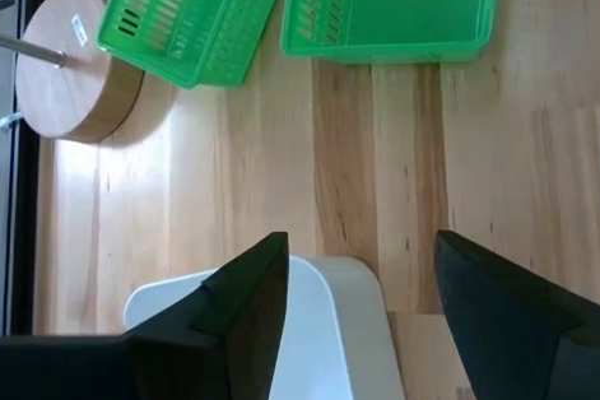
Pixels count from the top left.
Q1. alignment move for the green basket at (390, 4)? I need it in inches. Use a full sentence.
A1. You point straight at the green basket at (390, 4) after moving 1.2 inches right and 2.8 inches up.

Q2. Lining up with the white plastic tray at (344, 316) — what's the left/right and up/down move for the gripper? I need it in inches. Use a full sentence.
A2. Relative to where the gripper currently aims, the white plastic tray at (344, 316) lies 0.1 inches left and 2.9 inches down.

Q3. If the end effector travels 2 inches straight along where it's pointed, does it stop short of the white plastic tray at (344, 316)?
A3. yes

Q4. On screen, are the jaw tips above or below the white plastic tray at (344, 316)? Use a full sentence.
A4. The jaw tips appear above the white plastic tray at (344, 316) in the picture.

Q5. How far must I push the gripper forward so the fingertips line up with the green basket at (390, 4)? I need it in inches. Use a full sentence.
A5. Along the gripper's pointing direction, the green basket at (390, 4) lies ahead of the fingertips by 7.8 inches.

